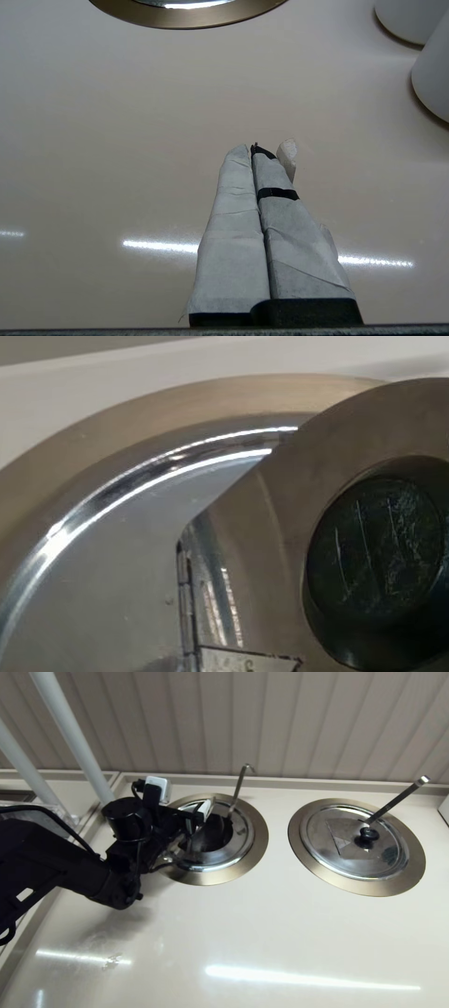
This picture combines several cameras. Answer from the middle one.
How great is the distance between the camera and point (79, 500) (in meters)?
0.212

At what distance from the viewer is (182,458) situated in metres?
0.228

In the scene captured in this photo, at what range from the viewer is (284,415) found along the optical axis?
0.244 metres

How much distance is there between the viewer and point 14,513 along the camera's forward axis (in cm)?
20.7

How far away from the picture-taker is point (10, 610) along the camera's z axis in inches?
7.37

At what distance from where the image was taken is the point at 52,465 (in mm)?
222
